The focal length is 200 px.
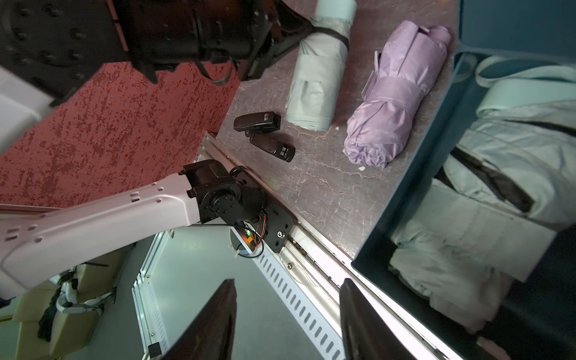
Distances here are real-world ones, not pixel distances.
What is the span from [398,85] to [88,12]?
0.950 feet

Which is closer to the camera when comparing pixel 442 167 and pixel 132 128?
pixel 442 167

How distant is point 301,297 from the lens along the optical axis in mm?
319

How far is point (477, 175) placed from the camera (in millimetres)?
133

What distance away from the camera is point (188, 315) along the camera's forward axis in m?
0.486

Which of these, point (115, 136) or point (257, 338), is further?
point (115, 136)

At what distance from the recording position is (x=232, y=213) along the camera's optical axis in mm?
322

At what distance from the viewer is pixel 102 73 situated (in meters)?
0.412

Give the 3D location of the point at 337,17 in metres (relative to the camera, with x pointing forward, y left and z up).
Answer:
(0.258, -0.067, 0.189)

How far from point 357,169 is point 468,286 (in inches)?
7.65

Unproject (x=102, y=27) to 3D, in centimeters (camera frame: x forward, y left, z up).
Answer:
(14.4, 13.0, 9.9)

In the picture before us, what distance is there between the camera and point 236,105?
53.8cm

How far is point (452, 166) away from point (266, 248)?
1.024 ft

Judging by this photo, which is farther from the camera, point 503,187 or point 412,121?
point 412,121

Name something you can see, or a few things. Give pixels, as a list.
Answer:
- open drawer (402, 200)

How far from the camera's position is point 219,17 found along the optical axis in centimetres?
19.0

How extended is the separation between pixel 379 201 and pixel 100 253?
13.75 inches

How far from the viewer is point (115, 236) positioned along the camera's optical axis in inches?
9.25
